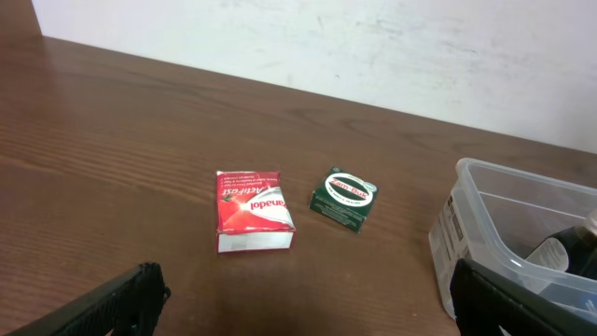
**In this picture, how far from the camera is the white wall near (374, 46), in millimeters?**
539 millimeters.

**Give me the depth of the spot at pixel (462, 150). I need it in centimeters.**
Its depth is about 52.8 centimeters.

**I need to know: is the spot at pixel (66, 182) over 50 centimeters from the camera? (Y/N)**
N

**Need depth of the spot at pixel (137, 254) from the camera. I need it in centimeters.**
Close to 26.2 centimeters.

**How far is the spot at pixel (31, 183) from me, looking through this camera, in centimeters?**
Roughly 30.2 centimeters.

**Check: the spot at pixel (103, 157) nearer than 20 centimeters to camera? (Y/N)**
N

